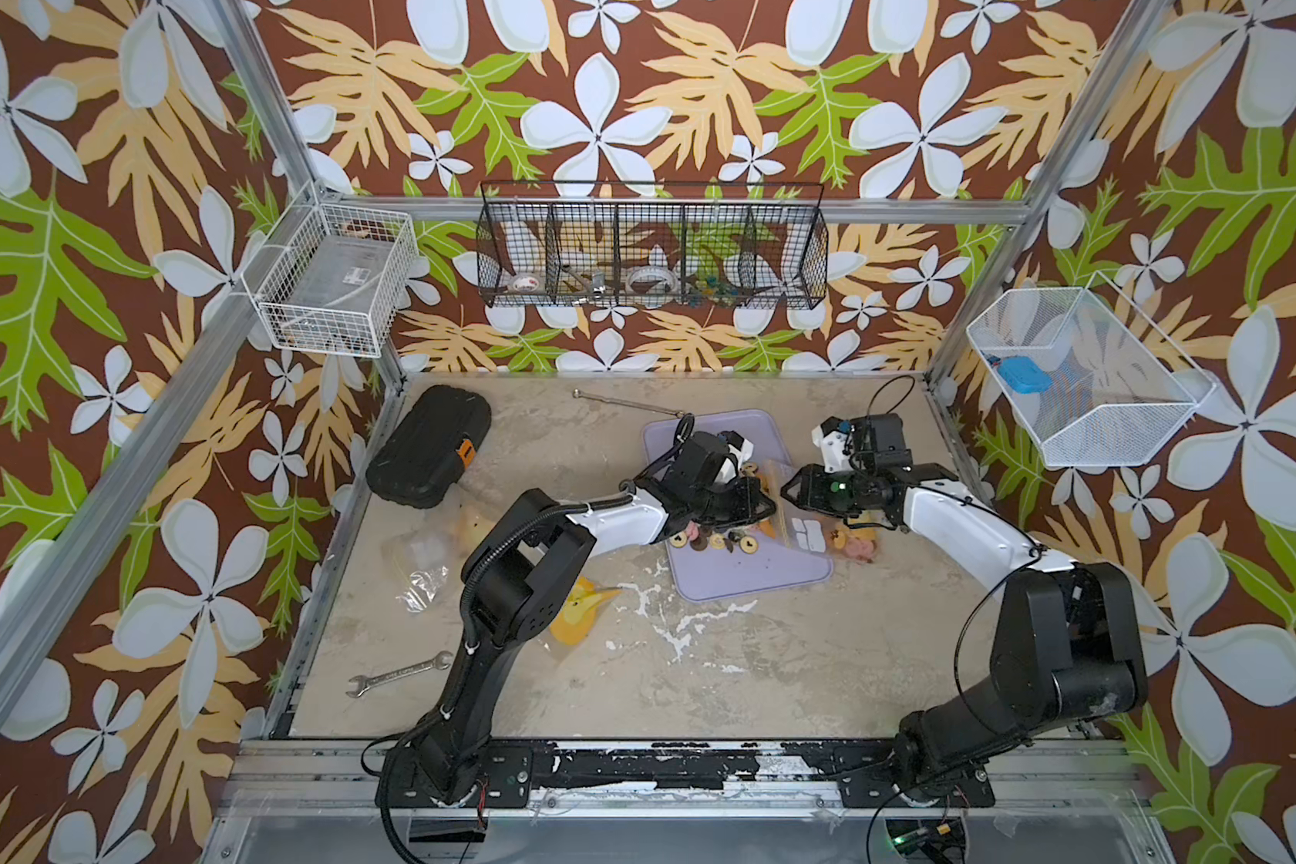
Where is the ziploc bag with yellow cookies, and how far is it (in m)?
(412, 556), 0.926 m
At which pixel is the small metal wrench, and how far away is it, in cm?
(365, 681), 82.7 cm
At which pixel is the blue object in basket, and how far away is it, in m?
(1021, 374), 0.865 m
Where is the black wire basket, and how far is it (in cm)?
(732, 245), 98.8 cm
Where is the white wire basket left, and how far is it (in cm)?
(331, 279), 87.0 cm
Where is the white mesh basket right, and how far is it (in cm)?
(1119, 390), 78.6 cm
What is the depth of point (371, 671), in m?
0.847
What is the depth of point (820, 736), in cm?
79.3
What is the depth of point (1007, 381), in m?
0.872
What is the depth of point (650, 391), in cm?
120.5
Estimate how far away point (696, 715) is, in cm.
81.2
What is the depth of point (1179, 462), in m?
0.695
